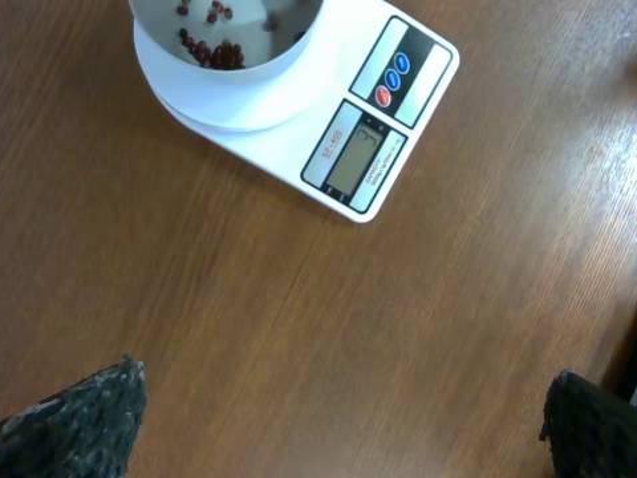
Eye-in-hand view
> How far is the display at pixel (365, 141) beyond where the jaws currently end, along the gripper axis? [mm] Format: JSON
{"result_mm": 245}
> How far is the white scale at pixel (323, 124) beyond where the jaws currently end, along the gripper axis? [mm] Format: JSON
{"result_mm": 247}
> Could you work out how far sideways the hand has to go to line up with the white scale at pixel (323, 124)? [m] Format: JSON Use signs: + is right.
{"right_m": -0.021}
